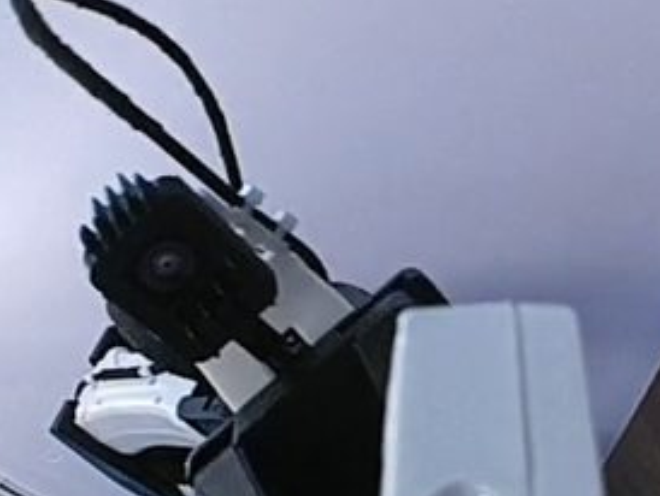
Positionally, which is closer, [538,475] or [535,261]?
[538,475]

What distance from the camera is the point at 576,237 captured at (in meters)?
0.743

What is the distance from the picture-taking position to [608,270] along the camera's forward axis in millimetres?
743

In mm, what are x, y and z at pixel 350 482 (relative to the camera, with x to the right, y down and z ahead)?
(6, 73, 250)

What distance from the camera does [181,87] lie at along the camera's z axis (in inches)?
29.80

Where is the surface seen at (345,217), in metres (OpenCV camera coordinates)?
(0.014, -0.028, 0.760)

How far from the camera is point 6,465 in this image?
2.648ft

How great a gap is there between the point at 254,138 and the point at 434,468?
28.34 inches

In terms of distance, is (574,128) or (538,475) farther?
(574,128)

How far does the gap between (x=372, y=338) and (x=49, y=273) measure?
2.075 ft

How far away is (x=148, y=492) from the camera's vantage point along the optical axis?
1.966 ft

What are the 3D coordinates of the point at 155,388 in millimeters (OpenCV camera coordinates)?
(-103, 79, 465)

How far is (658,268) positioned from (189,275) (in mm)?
624

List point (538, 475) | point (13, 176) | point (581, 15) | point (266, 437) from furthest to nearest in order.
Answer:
point (13, 176), point (581, 15), point (266, 437), point (538, 475)

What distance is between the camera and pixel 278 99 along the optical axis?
754mm

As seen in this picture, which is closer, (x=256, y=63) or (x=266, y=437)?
(x=266, y=437)

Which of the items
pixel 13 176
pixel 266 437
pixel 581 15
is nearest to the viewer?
pixel 266 437

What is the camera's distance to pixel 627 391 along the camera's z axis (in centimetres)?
75.1

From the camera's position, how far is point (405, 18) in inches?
29.11

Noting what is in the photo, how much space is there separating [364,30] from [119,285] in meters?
0.573

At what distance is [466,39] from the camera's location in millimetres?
736

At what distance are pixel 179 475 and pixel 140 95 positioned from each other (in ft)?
1.187

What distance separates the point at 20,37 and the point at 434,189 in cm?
43.8
